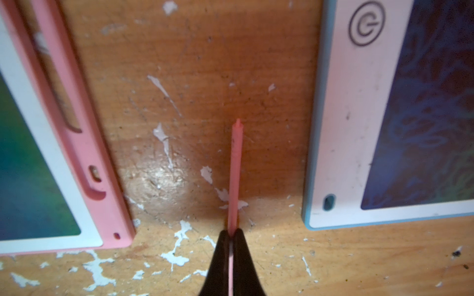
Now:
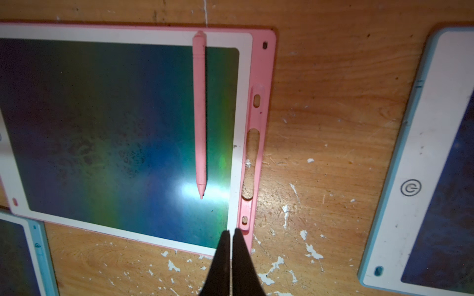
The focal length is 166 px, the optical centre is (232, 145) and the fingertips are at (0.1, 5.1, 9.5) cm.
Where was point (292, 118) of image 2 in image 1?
out of view
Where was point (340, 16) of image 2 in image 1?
out of view
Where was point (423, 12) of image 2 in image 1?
out of view
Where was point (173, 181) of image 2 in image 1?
out of view
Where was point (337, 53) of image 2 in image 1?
out of view
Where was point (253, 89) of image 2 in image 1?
out of view
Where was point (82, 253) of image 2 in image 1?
out of view
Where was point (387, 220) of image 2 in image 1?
[333, 110]
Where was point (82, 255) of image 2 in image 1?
out of view
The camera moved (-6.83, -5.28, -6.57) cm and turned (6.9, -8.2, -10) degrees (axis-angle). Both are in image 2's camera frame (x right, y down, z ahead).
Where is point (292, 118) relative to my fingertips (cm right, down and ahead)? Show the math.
Match in image 1: out of view, so can't triangulate
Depth by eye: about 12.8 cm
Right of the camera: about 4.6 cm
Down from the camera: about -1.9 cm
Offset = (right, down, depth) - fingertips = (4.6, -1.9, 12.8) - (0.1, 5.1, 9.5) = (4.5, -7.0, 3.3) cm
Would the fingertips close on that exact spot? no
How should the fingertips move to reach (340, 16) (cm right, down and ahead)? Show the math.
Match in image 1: out of view, so can't triangulate
Depth by eye: about 10.8 cm
Right of the camera: about 7.1 cm
Down from the camera: about -7.9 cm
Offset = (right, down, depth) - fingertips = (7.1, -7.9, 10.8) - (0.1, 5.1, 9.5) = (7.0, -13.0, 1.3) cm
Would the fingertips close on that exact spot? no
